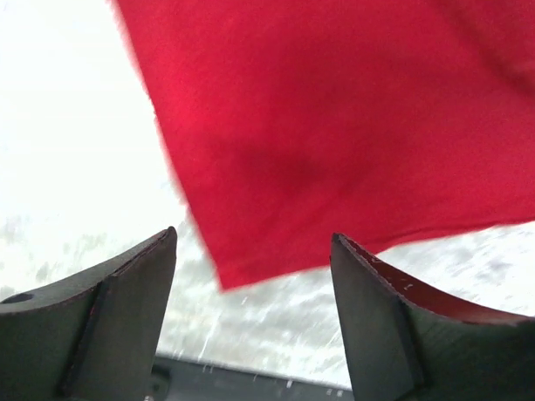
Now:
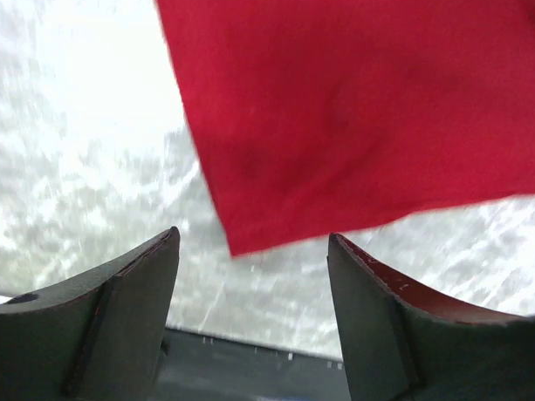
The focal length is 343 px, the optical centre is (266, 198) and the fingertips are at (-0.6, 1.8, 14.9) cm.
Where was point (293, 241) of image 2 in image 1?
[282, 274]
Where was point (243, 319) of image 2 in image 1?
[240, 348]
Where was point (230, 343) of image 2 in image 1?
[230, 372]
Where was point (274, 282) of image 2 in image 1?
[266, 312]
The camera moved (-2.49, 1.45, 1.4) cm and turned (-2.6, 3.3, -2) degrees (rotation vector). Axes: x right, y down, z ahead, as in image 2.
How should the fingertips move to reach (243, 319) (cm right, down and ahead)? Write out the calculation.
Same point in image 1: (240, 348)
Lens distortion: small
Corrected for the turn = (240, 348) rotated by (2.6, -3.3, 2) degrees = (216, 329)
Disparity in x = 216 - 243 = -27 px
Pixels from centre = 216 - 266 = -50 px
Depth = (focal length * move right - pixels from centre * move ahead) / disparity = (343 * (-2.49) - (-50) * 1.4) / (-27) = (-854.07 - (-70)) / (-27) = -784.07 / (-27) = 29.0 cm
Right of the camera = (x - centre x) * depth / focal length = (243 - 266) * 29.0 / 343 = -1.9 cm
Down from the camera = (y - centre y) * depth / focal length = (319 - 198) * 29.0 / 343 = 10.2 cm
From the fingertips = (right, down, depth) - fingertips = (-1.9, 10.2, 29.0) - (-0.6, 1.8, 14.9) = (-1.3, 8.4, 14.1) cm
Between the fingers? no
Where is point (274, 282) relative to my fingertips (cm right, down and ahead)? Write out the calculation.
Same point in image 1: (266, 312)
Lens distortion: small
Corrected for the turn = (266, 312) rotated by (2.6, -3.3, 2) degrees = (243, 295)
Disparity in x = 243 - 274 = -31 px
Pixels from centre = 243 - 266 = -23 px
Depth = (focal length * move right - pixels from centre * move ahead) / disparity = (343 * (-2.49) - (-23) * 1.4) / (-31) = (-854.07 - (-32.2)) / (-31) = -821.87 / (-31) = 26.5 cm
Right of the camera = (x - centre x) * depth / focal length = (274 - 266) * 26.5 / 343 = 0.6 cm
Down from the camera = (y - centre y) * depth / focal length = (282 - 198) * 26.5 / 343 = 6.5 cm
From the fingertips = (right, down, depth) - fingertips = (0.6, 6.5, 26.5) - (-0.6, 1.8, 14.9) = (1.2, 4.7, 11.6) cm
Between the fingers? no
